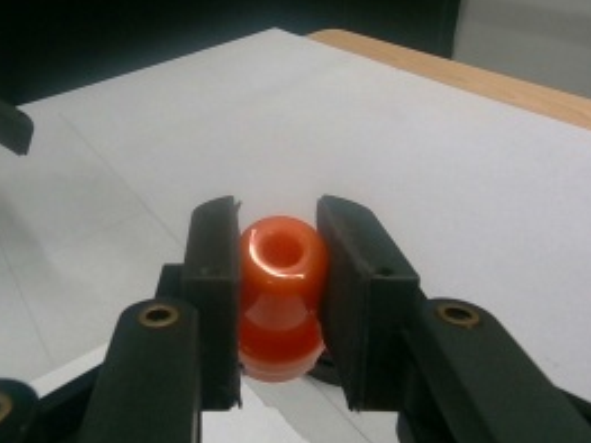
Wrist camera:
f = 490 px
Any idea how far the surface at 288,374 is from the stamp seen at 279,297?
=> Roughly 1.7 centimetres.
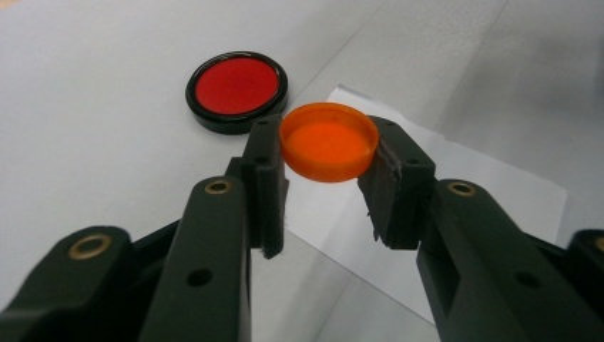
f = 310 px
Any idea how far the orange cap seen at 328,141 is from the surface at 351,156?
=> Roughly 0.7 centimetres.
